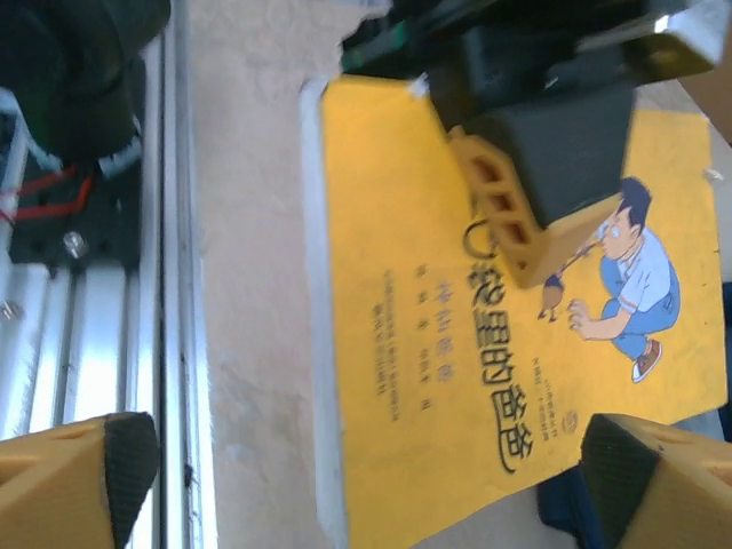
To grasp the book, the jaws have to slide right.
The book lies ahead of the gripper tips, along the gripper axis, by 0.043 meters.
